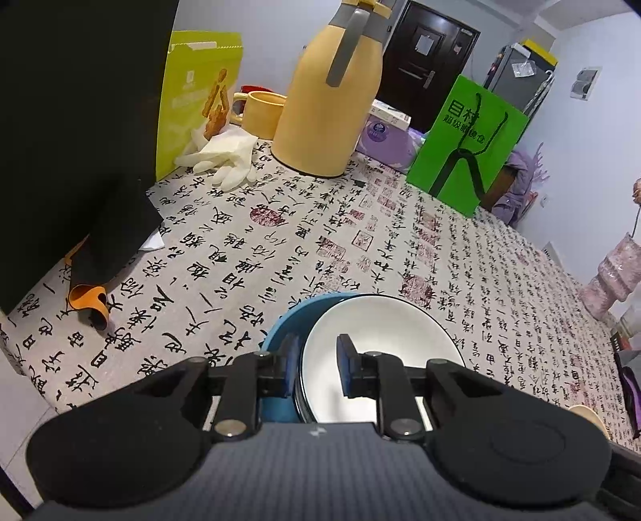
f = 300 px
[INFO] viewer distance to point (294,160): 47.7 cm
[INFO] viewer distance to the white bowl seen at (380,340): 20.0 cm
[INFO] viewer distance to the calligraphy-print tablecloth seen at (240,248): 32.1 cm
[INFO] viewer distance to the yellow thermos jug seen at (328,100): 40.1 cm
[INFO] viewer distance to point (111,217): 24.9 cm
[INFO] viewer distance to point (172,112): 30.6 cm
